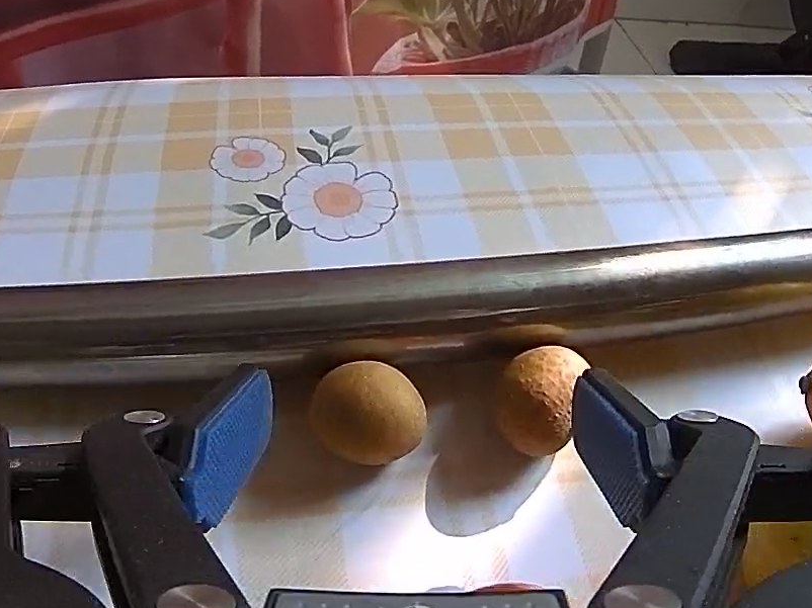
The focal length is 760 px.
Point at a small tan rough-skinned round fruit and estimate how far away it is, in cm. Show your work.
Position in the image: (368, 414)
Opposite edges: (318, 438), (417, 388)
Size in pixels = sqrt((417 - 318)^2 + (438 - 388)^2) = 111 px
Physical size ≈ 2.6 cm
Depth = focal length * physical size / size in pixels = 760 * 2.6 / 111 = 17.8 cm
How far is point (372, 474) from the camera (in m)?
0.180
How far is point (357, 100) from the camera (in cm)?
30.6
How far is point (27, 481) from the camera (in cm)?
8.6
